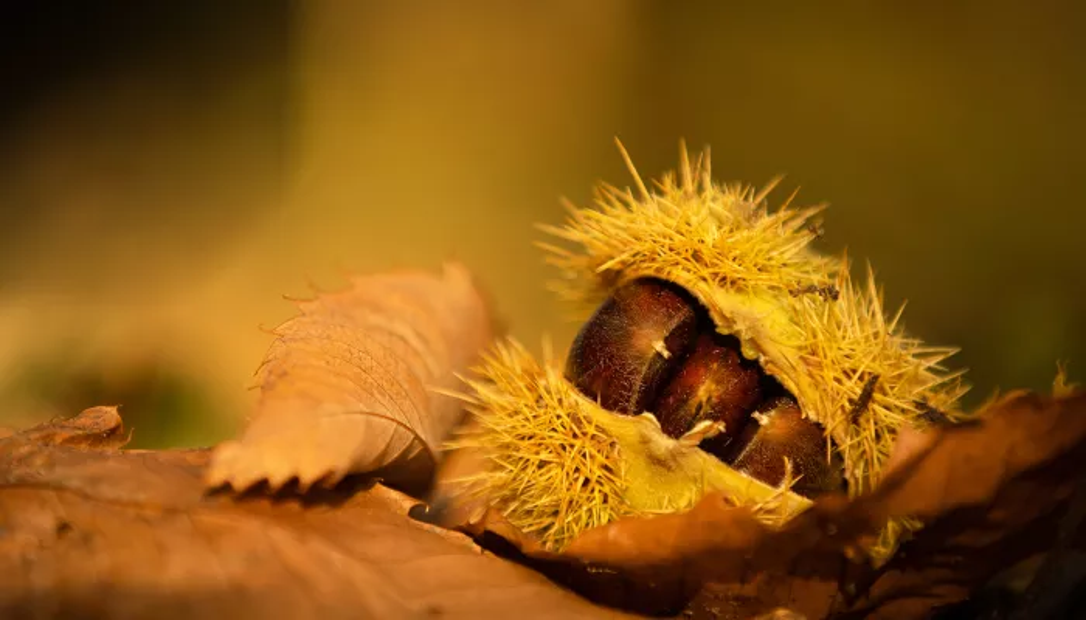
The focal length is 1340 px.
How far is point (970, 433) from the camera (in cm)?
16.1
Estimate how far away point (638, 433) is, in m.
0.195
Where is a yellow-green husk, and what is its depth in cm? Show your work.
Pixel: (743, 303)
Endpoints: (459, 442), (878, 303)
Size in pixels = √((878 − 459)² + (442 − 303)²) = 441 px
Physical size ≈ 6.7 cm
Depth = focal length × physical size / size in pixels = 1340 × 6.7 / 441 = 20.4 cm
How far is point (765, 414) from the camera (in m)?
0.197
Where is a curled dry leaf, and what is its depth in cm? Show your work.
Pixel: (360, 383)
Endpoints: (211, 485), (478, 293)
Size in pixels = √((478 − 211)² + (485 − 293)²) = 329 px
Physical size ≈ 4.9 cm
Depth = focal length × physical size / size in pixels = 1340 × 4.9 / 329 = 20.0 cm
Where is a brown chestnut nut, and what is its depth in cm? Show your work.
Pixel: (633, 344)
Endpoints: (590, 397), (680, 289)
Size in pixels = √((680 − 590)² + (397 − 289)²) = 141 px
Physical size ≈ 2.2 cm
Depth = focal length × physical size / size in pixels = 1340 × 2.2 / 141 = 20.9 cm
